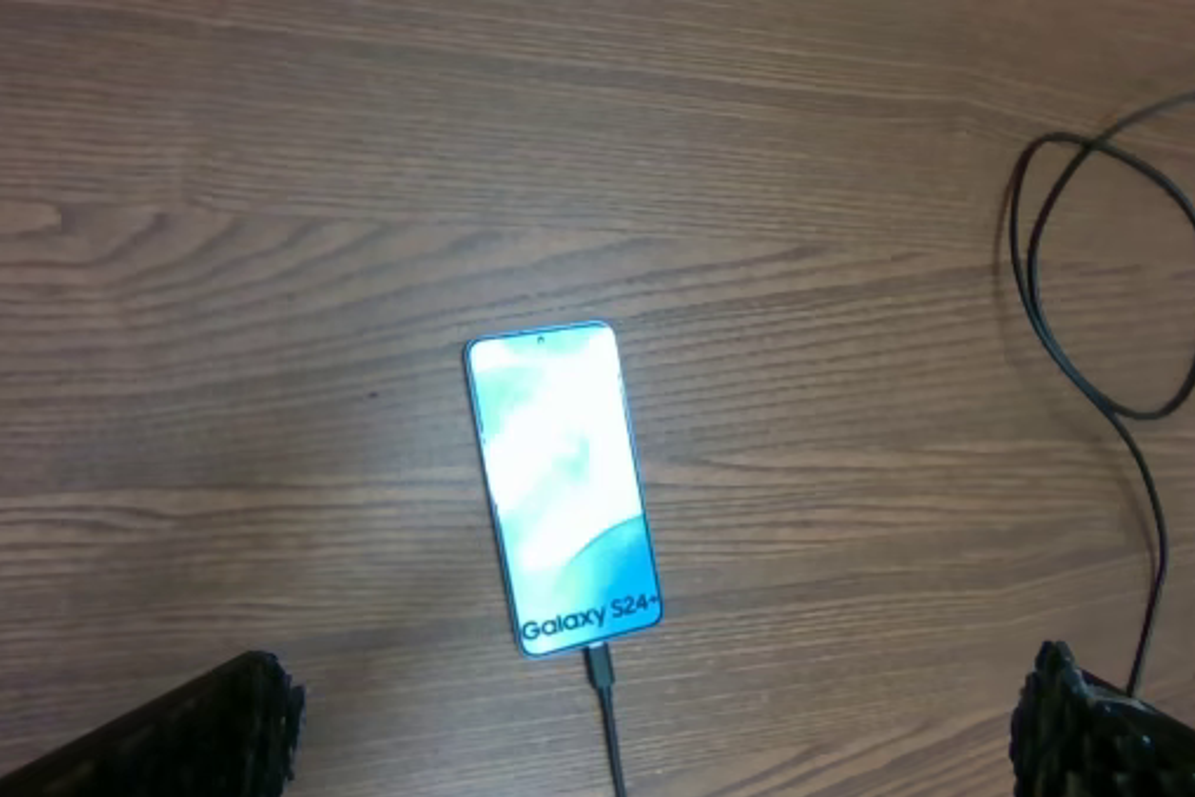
Q1. Find the true width of the phone at [548, 373]. Use millimeters.
A1. 74 millimetres

Q2. How long is the phone at [548, 373] in reality? Use millimeters.
A2. 156 millimetres

Q3. Give me the range from the camera to the phone at [548, 373]. Use millimeters.
A3. 381 millimetres

